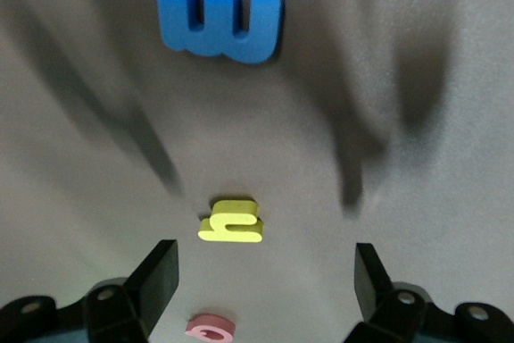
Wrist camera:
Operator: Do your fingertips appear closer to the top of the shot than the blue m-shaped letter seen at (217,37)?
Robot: no
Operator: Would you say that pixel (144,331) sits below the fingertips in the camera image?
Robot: yes
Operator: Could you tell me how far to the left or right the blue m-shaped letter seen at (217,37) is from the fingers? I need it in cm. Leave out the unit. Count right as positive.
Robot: -1.1
